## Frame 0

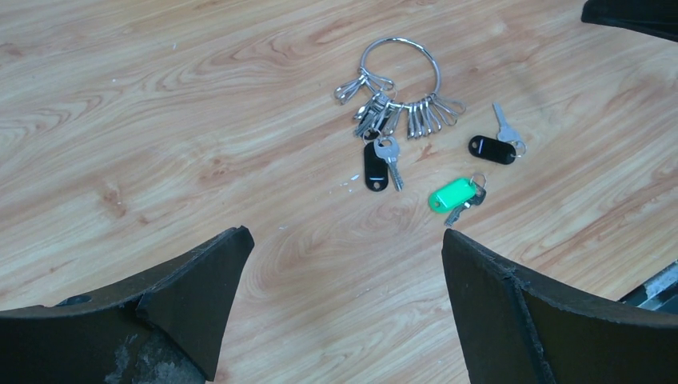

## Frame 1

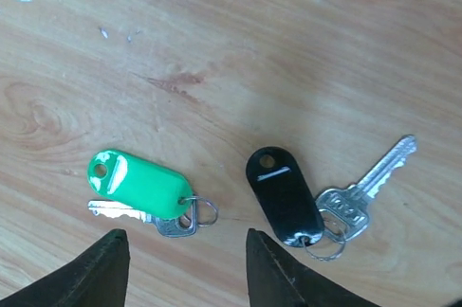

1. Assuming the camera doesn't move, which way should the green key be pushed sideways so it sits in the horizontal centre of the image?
Right.
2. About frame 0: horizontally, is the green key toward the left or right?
Right.
